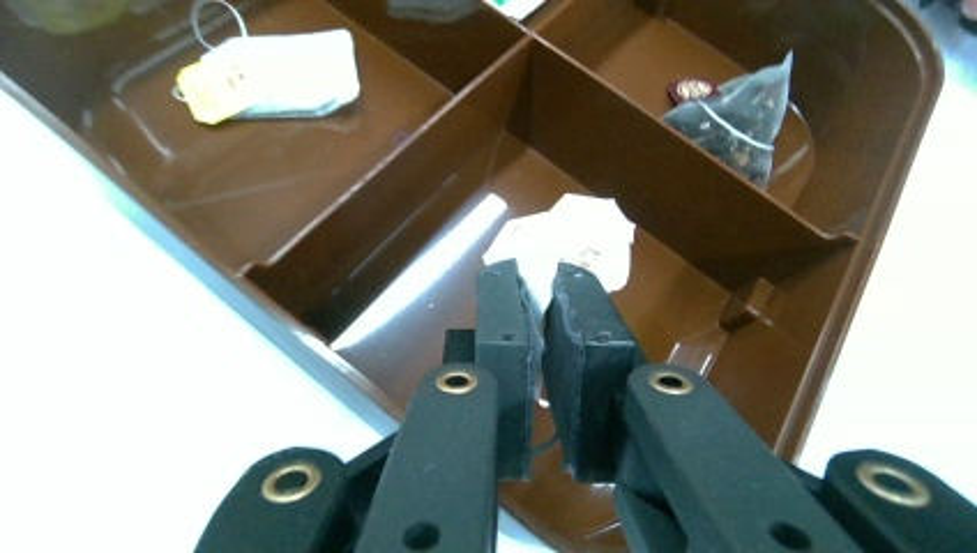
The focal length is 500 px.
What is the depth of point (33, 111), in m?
0.117
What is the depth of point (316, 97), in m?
0.193
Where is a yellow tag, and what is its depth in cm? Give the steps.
Position in the image: (217, 91)
Opposite edges: (188, 102), (243, 74)
Apparent span = √((243 - 188)² + (102 - 74)²) = 62 px
Real span ≈ 2.3 cm
Depth = focal length · real span / apparent span = 500 · 2.3 / 62 = 18.5 cm
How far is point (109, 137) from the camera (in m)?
0.180
